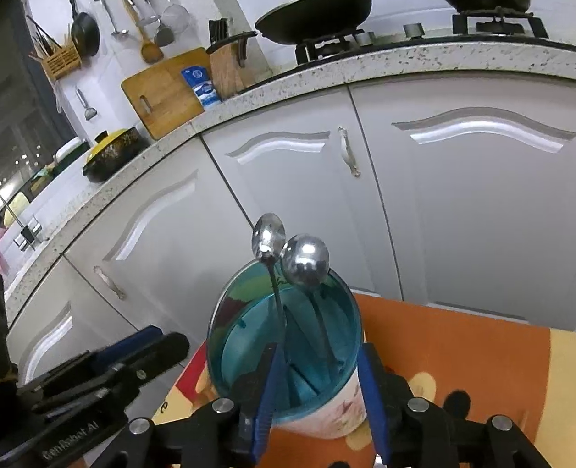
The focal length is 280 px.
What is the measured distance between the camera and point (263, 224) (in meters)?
0.234

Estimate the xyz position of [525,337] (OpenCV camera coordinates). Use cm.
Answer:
(24.1, 9.5, 19.8)

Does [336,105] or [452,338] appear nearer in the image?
[452,338]

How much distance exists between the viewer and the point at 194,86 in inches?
36.34

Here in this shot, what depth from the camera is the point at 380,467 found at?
171mm

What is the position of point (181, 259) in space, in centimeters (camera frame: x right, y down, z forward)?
(-28.7, 6.1, 72.2)

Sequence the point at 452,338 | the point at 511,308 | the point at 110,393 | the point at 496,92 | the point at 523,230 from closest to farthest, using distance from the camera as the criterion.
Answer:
the point at 110,393 → the point at 452,338 → the point at 496,92 → the point at 523,230 → the point at 511,308

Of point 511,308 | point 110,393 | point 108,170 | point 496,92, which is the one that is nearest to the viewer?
point 110,393

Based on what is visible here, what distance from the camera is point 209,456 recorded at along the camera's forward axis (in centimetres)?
5.2

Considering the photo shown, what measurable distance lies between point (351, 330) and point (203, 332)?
70.9 centimetres

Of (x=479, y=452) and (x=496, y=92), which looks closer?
(x=479, y=452)

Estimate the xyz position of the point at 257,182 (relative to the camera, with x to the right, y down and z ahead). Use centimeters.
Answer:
(-8.2, -13.9, 74.7)

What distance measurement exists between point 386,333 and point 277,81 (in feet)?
1.514

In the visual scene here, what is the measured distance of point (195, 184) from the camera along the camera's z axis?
742 millimetres

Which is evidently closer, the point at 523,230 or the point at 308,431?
the point at 308,431

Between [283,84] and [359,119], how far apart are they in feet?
0.506

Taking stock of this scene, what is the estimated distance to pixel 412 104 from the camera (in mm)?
395

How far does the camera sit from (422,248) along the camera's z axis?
58.4 cm

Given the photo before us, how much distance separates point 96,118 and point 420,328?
1.301 meters

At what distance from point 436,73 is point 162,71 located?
0.935 meters

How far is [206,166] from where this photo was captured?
0.764 m

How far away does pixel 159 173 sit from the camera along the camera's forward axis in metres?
0.654

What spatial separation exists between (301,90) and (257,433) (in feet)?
1.681
